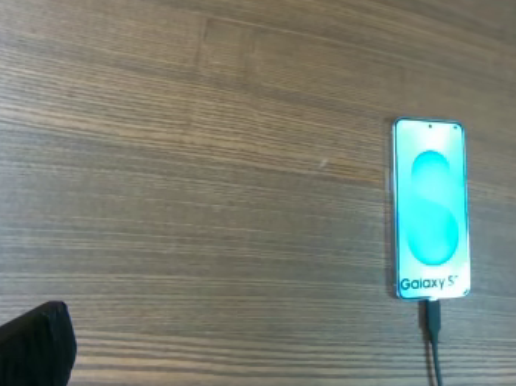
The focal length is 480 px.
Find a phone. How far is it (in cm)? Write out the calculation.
Pixel: (431, 195)
Edges: (428, 120), (434, 298)
Span in pixels = √((434 − 428)² + (298 − 120)²) = 178 px
True span ≈ 14.5 cm
Depth = focal length × true span / span in pixels = 480 × 14.5 / 178 = 39.1 cm
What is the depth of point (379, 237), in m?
0.38
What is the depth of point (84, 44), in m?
0.32
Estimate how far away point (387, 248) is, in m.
0.38
